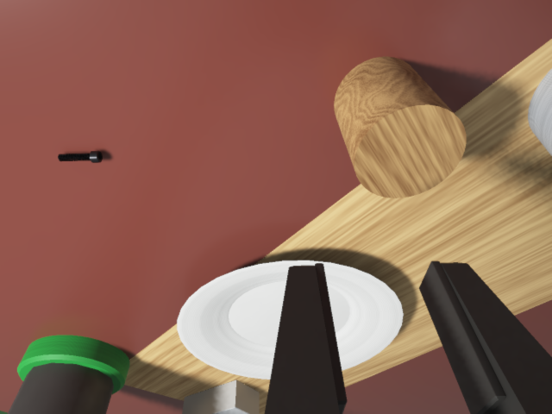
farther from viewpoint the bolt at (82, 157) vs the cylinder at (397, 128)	the bolt
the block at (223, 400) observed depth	361 mm
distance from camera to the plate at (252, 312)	279 mm
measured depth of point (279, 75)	159 mm
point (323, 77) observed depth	160 mm
